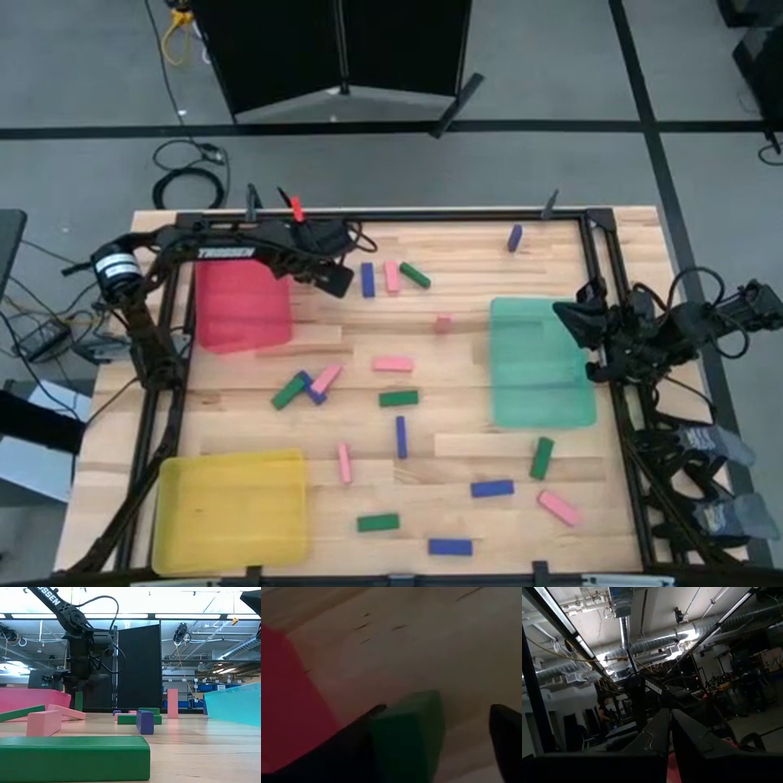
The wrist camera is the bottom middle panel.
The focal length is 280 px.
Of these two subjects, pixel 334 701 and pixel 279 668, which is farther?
pixel 334 701

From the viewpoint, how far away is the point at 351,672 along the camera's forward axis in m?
0.163

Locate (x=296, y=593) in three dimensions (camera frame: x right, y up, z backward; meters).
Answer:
(-0.058, 0.056, -0.169)

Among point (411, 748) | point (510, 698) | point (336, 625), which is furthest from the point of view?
point (336, 625)

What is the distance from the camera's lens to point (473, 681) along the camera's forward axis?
14.5cm

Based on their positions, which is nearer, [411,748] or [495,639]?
[411,748]

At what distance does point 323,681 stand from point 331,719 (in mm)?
23

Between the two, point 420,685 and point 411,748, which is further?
point 420,685

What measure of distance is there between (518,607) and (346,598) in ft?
0.315

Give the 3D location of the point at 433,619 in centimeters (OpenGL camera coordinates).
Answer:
(2.3, 3.6, -14.8)

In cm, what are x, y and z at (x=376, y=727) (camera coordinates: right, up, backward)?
(-0.4, -1.2, -7.9)

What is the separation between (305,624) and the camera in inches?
6.65

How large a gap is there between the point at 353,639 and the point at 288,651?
0.038m

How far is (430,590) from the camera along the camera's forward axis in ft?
0.486

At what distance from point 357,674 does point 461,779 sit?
0.082m

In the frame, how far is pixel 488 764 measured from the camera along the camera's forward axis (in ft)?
0.475

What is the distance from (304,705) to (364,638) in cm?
4.9

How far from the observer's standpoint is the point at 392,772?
0.077 meters

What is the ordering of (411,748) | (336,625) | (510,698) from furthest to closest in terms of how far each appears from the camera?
(336,625), (510,698), (411,748)

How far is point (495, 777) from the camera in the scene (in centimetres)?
14.4

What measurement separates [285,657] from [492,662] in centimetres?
11.4

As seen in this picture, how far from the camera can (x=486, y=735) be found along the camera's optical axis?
144mm

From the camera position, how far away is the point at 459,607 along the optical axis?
0.474 ft
